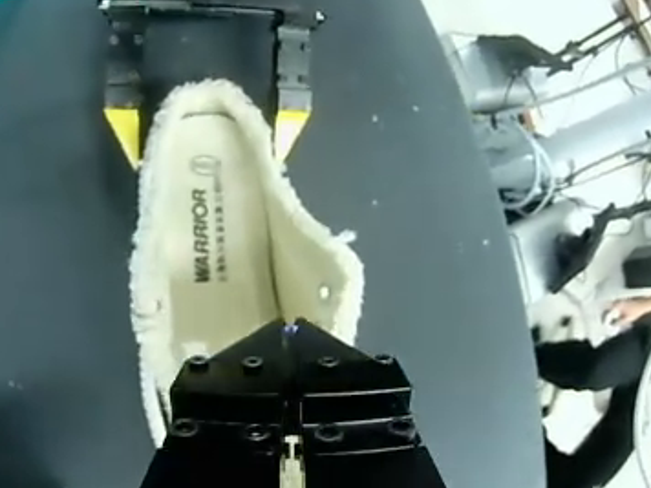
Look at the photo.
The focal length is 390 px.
Does the spot at (x=68, y=264) lie beyond 400 millimeters of the camera? Return JSON. -> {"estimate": false}
Given the spot at (x=498, y=357) and the spot at (x=75, y=37), return the one closer to the camera. Return JSON. -> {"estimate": "spot at (x=75, y=37)"}
Compare the spot at (x=97, y=393) with the spot at (x=463, y=207): which one is closer to the camera? Return JSON. -> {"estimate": "spot at (x=97, y=393)"}
Estimate how far from the lens the spot at (x=375, y=362) is. Use millimetres. Return JSON. -> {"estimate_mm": 88}
Find the depth of the spot at (x=377, y=79). Use millimetres. Return JSON. -> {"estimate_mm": 292}
